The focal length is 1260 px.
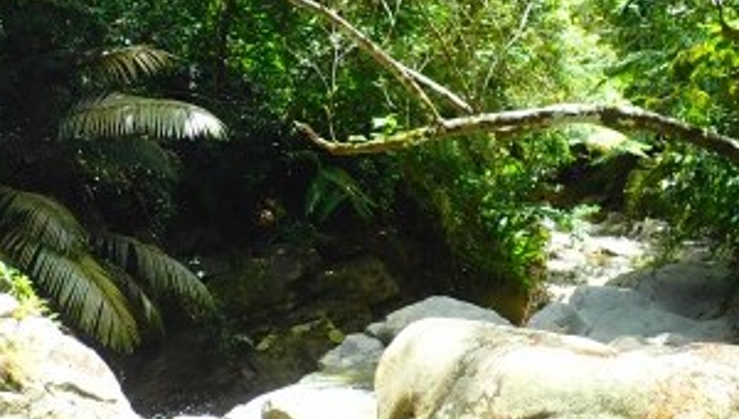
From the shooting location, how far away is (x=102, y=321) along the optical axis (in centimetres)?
984

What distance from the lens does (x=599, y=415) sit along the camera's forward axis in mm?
3618

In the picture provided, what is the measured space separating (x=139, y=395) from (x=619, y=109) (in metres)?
5.54

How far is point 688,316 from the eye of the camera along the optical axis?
35.9 feet

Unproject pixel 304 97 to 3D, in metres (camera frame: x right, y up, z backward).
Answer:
(-0.70, 1.18, -13.34)

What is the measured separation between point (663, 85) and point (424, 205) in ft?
13.1

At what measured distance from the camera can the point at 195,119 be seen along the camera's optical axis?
10.7m

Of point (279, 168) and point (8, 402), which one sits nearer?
point (8, 402)

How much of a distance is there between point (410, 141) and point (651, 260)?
633 centimetres

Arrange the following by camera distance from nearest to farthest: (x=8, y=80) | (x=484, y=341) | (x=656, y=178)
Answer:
(x=484, y=341) < (x=8, y=80) < (x=656, y=178)

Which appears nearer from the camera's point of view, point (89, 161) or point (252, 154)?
point (89, 161)

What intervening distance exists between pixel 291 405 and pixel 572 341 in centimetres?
440

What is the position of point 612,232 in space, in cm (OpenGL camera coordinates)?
(305, -31, -1681)

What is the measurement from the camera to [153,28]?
12462 millimetres

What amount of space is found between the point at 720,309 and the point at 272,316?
166 inches

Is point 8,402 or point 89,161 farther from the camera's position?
point 89,161

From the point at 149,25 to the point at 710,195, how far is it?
17.8 feet

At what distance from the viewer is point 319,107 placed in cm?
1333

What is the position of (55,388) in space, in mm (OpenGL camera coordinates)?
(-1782, -1017, -6980)

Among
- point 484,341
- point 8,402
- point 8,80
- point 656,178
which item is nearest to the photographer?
point 484,341

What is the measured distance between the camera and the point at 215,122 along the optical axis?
10.9 meters

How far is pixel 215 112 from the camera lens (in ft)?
42.3
